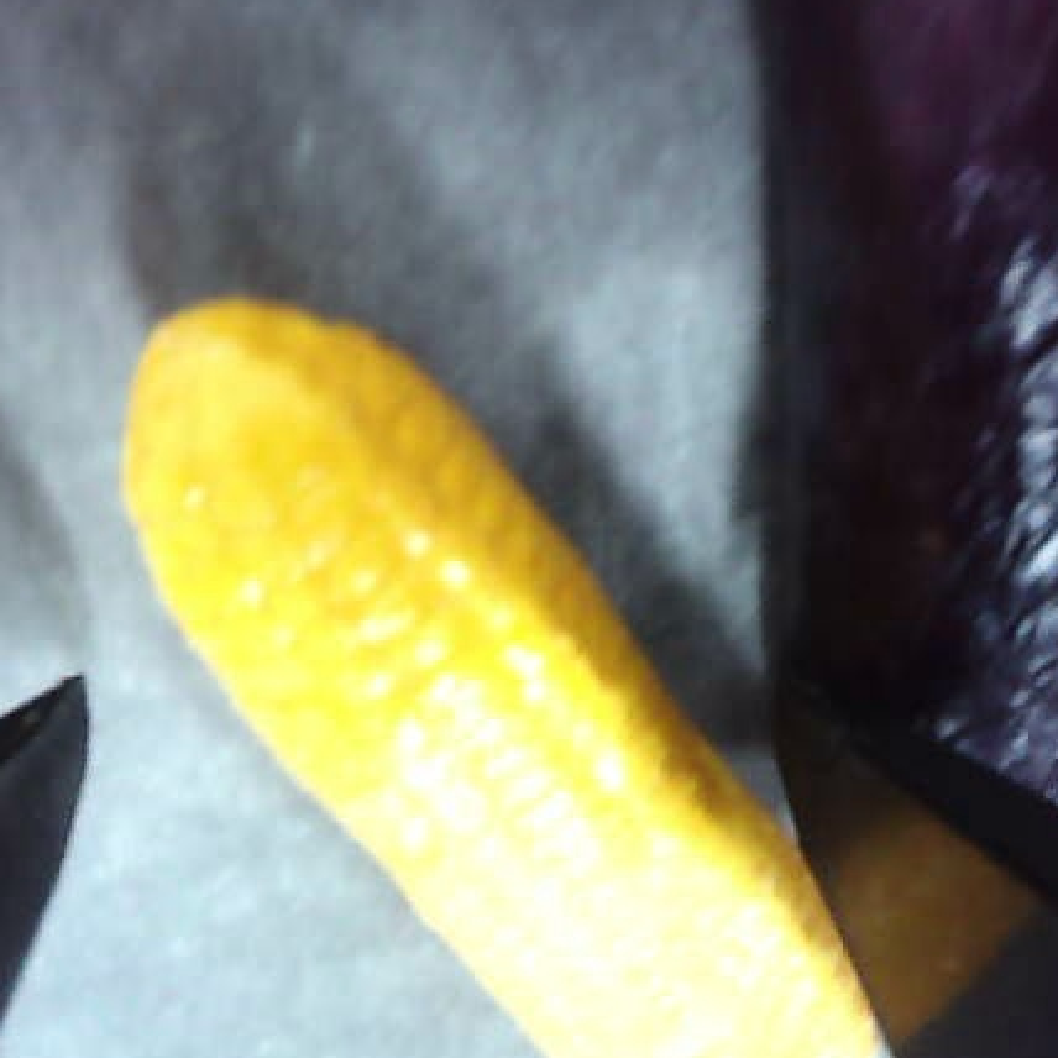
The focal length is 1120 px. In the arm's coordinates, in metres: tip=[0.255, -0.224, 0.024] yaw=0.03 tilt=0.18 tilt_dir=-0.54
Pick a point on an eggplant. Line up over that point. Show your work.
Eggplant: pixel (985, 110)
Going straight down, the gripper lands at: (433, 710)
Error right in the image: about 0.041 m
Error up in the image: about 0.069 m
Image right, in the arm's axes = (cos(yaw), sin(yaw)) = (cos(0.03), sin(0.03)) = (1.000, 0.030)
Image up, in the arm's axes = (-sin(yaw), cos(yaw)) = (-0.030, 1.000)
Move = error right * image right + error up * image up = 0.041 * (1.000, 0.030) + 0.069 * (-0.030, 1.000) = (0.039, 0.070) m
New position = tip + move = (0.255, -0.224) + (0.039, 0.070) = (0.294, -0.154) m
Distance to move = sqrt(0.039^2 + 0.070^2) = 0.080 m
Lined up before the move (within 0.02 m)? 0.080 >= 0.02, so no
